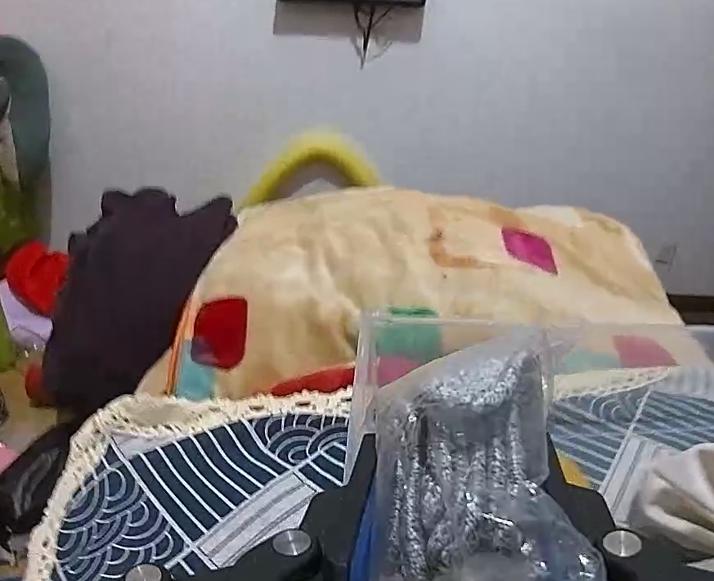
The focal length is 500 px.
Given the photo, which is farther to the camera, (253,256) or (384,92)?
(384,92)

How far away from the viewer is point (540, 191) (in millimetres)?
1534

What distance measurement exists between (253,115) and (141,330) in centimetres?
97.8

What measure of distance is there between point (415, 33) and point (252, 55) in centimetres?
46.7

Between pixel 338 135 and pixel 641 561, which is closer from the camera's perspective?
pixel 641 561

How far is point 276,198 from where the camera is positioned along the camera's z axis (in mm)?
1502

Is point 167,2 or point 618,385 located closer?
point 618,385

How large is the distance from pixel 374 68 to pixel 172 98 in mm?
604

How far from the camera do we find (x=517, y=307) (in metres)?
0.584

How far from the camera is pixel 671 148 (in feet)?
4.749

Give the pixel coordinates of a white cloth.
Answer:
[712, 490]

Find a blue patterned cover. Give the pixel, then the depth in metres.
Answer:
[195, 490], 0.252 metres

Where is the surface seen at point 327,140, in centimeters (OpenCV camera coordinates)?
(-9.8, -44.2, 144.9)

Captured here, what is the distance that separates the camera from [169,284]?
64.5 centimetres

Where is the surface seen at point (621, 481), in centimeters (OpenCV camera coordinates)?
(14.4, 10.7, 23.7)

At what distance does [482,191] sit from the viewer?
1.536 meters

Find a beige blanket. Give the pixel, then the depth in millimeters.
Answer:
(428,249), 684 millimeters

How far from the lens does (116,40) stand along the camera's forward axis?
125.8cm

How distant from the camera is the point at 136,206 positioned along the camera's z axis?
754 mm

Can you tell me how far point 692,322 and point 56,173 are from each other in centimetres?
241.3
